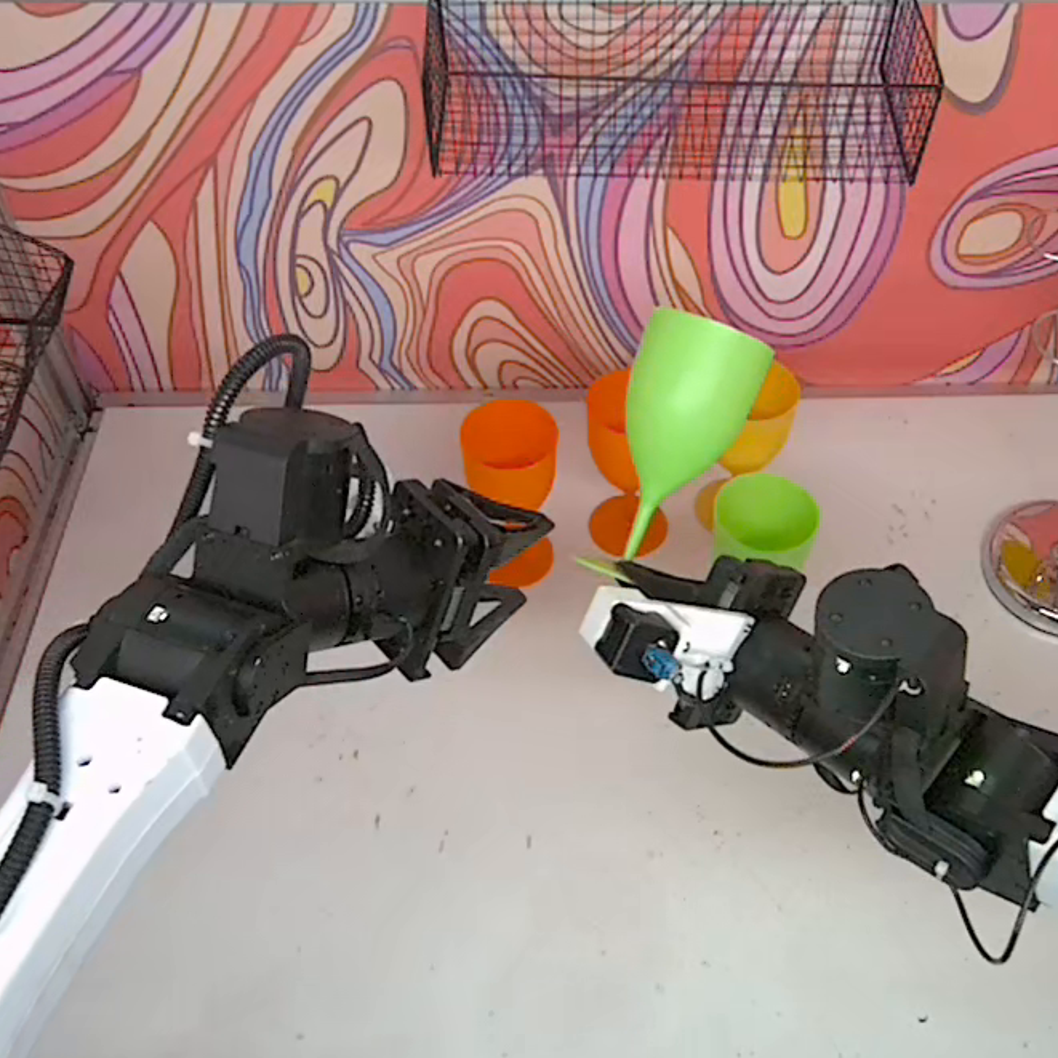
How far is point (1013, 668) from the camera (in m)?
1.046
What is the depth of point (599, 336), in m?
1.233
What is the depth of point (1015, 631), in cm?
105.9
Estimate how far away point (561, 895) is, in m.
0.894
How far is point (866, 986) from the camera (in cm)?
85.8
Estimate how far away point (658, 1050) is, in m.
0.826
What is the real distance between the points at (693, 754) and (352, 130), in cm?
62.7
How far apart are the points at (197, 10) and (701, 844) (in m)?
0.792
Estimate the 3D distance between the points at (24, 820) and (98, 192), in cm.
78.7
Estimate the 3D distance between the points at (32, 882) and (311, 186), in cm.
79.0
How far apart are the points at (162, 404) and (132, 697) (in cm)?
83.9
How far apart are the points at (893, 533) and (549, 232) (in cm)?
44.1
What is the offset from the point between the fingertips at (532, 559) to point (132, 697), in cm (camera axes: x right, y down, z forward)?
-15.8, 4.8, -23.9
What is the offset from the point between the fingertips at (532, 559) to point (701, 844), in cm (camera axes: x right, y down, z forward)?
12.5, 23.2, 18.8
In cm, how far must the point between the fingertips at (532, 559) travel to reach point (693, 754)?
33.3
